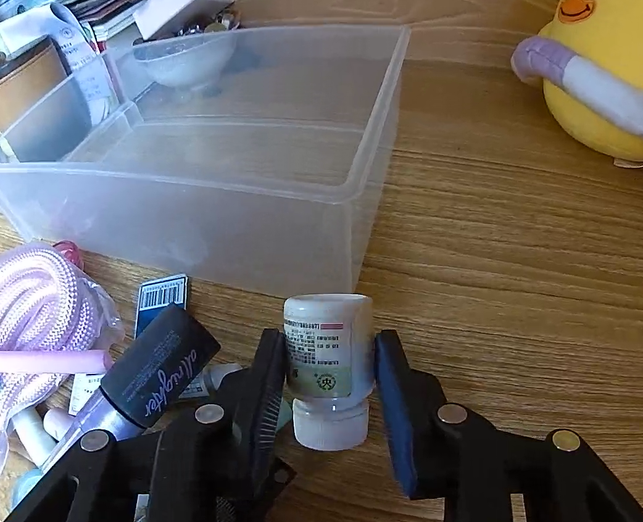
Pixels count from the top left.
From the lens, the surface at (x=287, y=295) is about 6.8 in away.
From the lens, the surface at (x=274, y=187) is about 4.5 in away.
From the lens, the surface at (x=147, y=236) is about 6.6 in away.
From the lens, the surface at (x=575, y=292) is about 6.1 in away.
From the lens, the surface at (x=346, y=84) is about 9.4 in away.
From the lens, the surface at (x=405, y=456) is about 2.7 in away.
